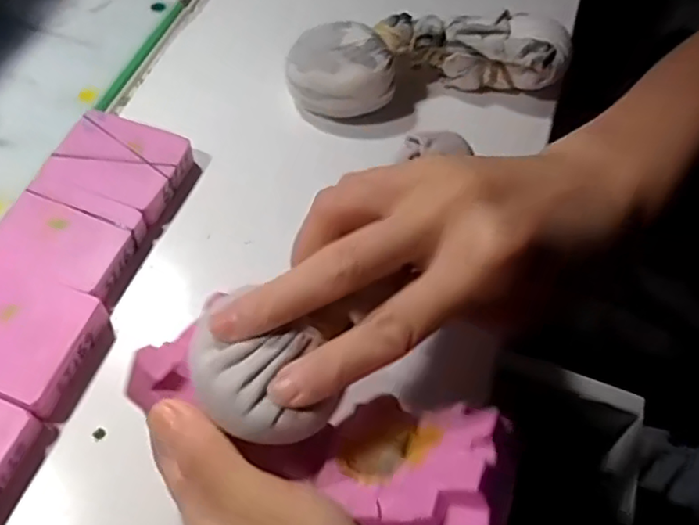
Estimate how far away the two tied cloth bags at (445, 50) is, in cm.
37.9
